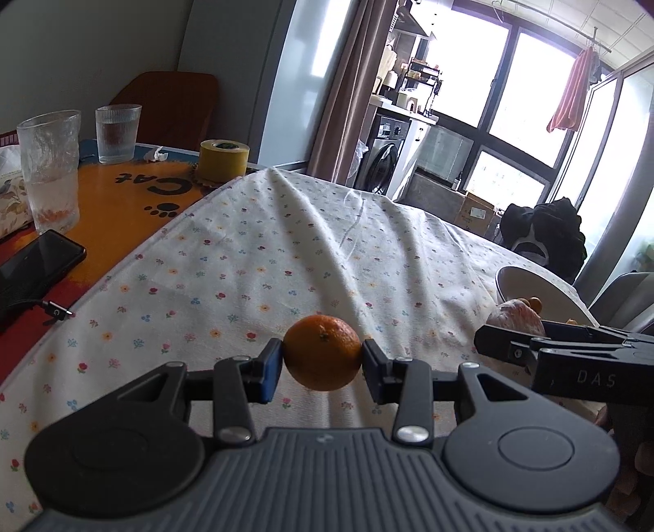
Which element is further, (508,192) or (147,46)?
(508,192)

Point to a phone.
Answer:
(39, 262)

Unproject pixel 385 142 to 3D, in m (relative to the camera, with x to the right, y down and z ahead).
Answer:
(0.374, -0.793, 1.704)

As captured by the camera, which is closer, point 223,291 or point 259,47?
point 223,291

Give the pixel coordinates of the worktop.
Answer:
[122,196]

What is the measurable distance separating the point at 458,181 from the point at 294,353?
2.857m

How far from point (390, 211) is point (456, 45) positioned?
279.8 centimetres

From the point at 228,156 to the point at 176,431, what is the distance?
0.428 metres

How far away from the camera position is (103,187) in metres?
0.338

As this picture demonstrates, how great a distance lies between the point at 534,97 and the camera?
1853 millimetres

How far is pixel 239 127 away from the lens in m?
0.894

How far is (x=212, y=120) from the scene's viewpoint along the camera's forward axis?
0.926m

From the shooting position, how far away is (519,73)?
1.828 metres

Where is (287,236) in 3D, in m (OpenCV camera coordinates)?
(-0.041, -0.042, 0.341)

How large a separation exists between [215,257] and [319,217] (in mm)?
173

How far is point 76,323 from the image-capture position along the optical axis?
16.2 cm

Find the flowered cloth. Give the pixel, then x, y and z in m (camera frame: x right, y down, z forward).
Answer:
(254, 254), at (-0.068, -0.019, 0.294)

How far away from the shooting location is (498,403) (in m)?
0.065

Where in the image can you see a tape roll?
[224,160]

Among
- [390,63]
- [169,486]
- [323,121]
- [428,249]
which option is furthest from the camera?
[390,63]

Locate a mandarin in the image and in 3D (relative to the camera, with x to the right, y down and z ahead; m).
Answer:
(322, 351), at (0.000, 0.035, 0.134)

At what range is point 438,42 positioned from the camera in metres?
2.115
